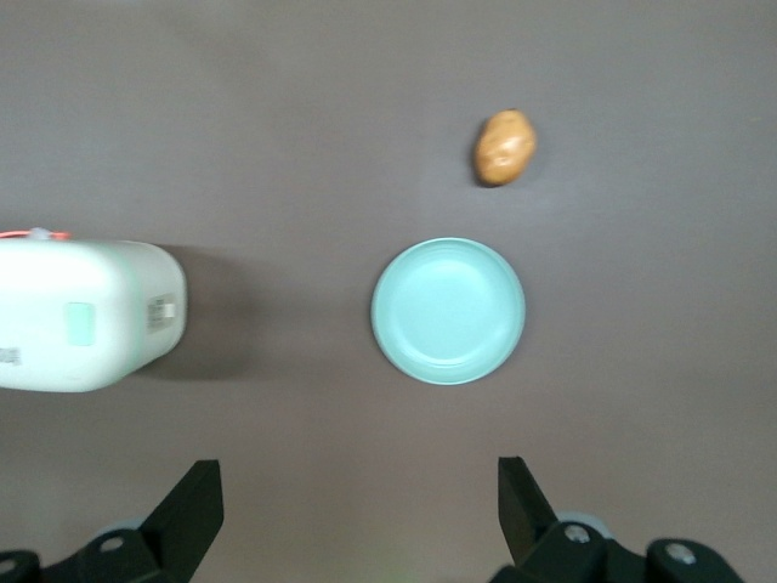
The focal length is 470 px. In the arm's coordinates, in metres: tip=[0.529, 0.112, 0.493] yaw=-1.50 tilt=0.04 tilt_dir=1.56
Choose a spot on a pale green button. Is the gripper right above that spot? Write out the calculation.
Pale green button: pixel (79, 315)
Where the gripper would land: (402, 287)
Gap right in the picture ≈ -0.324 m
Gap up in the picture ≈ -0.004 m
Picture right, in the arm's axes = (cos(yaw), sin(yaw)) = (cos(-1.50), sin(-1.50)) = (0.071, -0.997)
Picture up, in the arm's axes = (-sin(yaw), cos(yaw)) = (0.997, 0.071)
Move = gap right × picture right + gap up × picture up = -0.324 × (0.071, -0.997) + (-0.004) × (0.997, 0.071) = (-0.027, 0.323) m
Target = tip + move = (0.529, 0.112) + (-0.027, 0.323) = (0.502, 0.435) m
Length of the move = √((-0.027)² + 0.323²) = 0.324 m
Lined up (within 0.02 m)? 0.324 ≥ 0.02, so no
